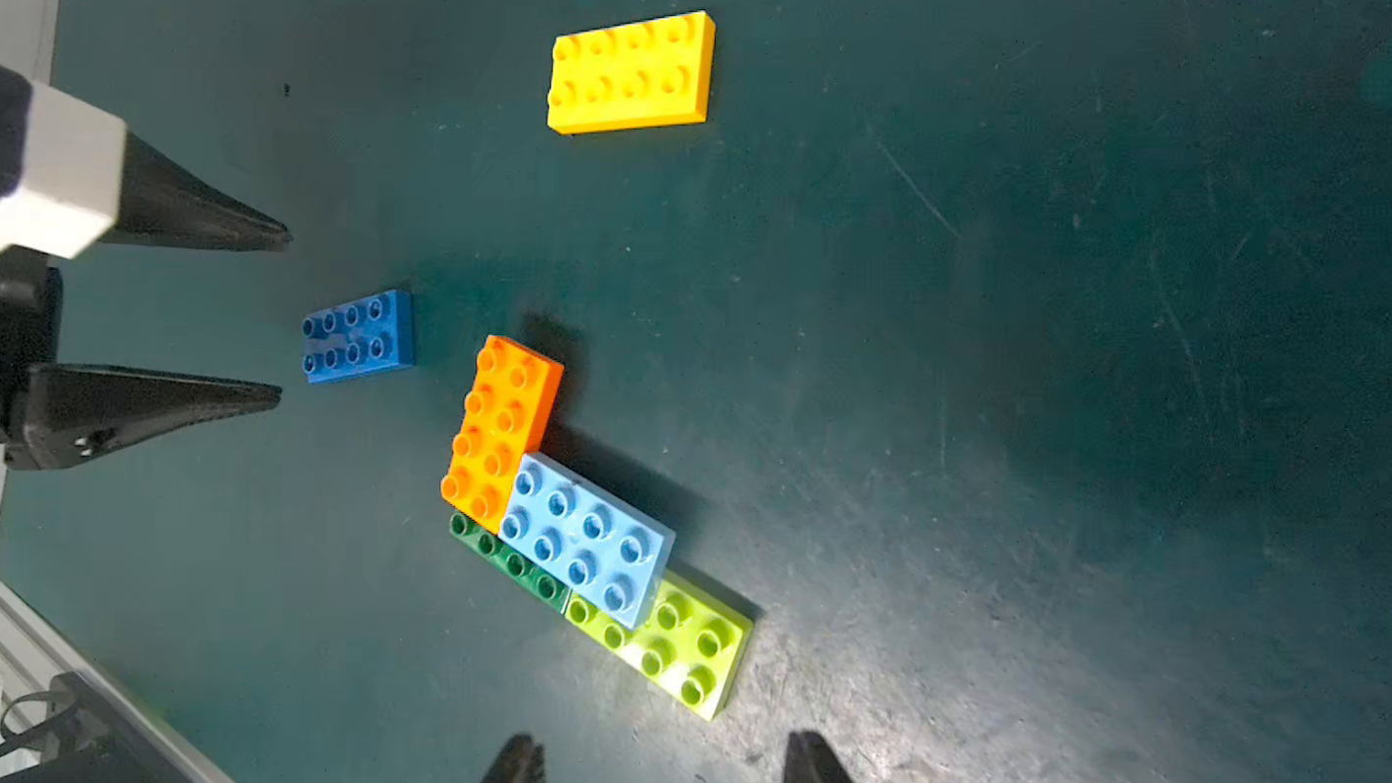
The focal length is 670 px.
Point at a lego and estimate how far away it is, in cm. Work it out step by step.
Position in the image: (627, 73)
Endpoints: (626, 25), (636, 127)
Apparent span = √((636 - 626)² + (127 - 25)²) = 102 px
Real span ≈ 3.6 cm
Depth = focal length · real span / apparent span = 670 · 3.6 / 102 = 23.6 cm
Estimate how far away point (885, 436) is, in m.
0.20
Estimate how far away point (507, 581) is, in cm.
27.2
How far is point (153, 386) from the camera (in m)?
0.25
